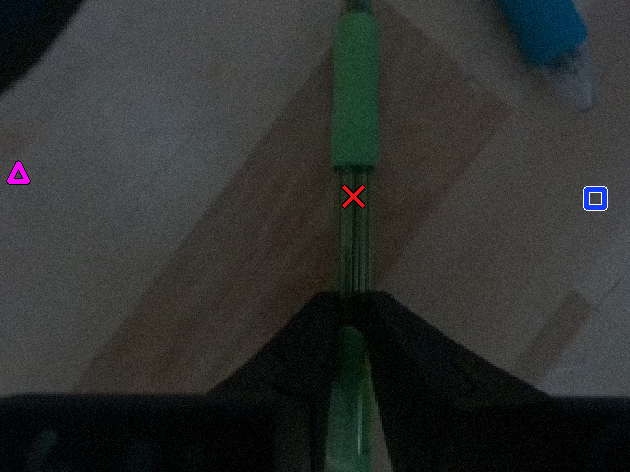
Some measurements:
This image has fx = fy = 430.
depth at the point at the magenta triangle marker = 8.7 cm
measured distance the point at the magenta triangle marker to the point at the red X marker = 6.9 cm
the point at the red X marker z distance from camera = 8.2 cm
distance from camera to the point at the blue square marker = 9.0 cm
